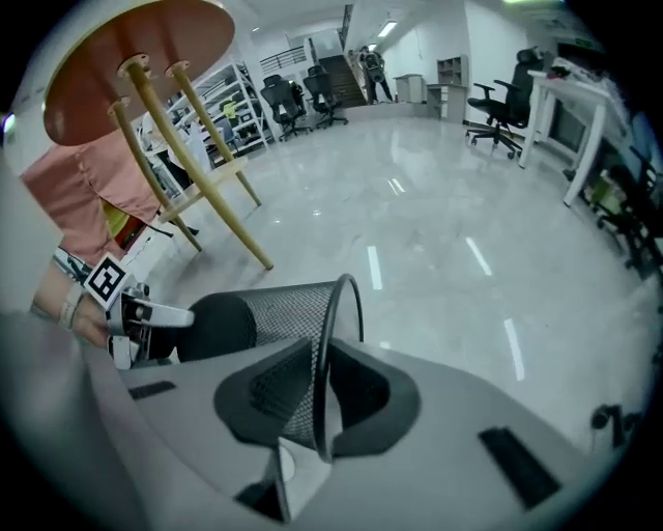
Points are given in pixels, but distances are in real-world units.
1. Please determine how far apart the spot at (188, 273) and the spot at (272, 240) are.
Just about 18.2 in.
2. Seen from the camera, which is farther off, the spot at (380, 330) or the spot at (442, 166)?
The spot at (442, 166), it's more distant.
3. Depth check: which is nearer the camera, the spot at (262, 160) or the spot at (396, 137)?
I'd say the spot at (396, 137).
4. Which is nearer in depth, the spot at (329, 272) or the spot at (272, 240)?
Looks like the spot at (329, 272).
5. please estimate depth for the spot at (188, 273)
Estimated at 23.3 in.
6. Can you estimate how far the spot at (380, 330) is from the spot at (329, 272)?
Just about 7.6 in.
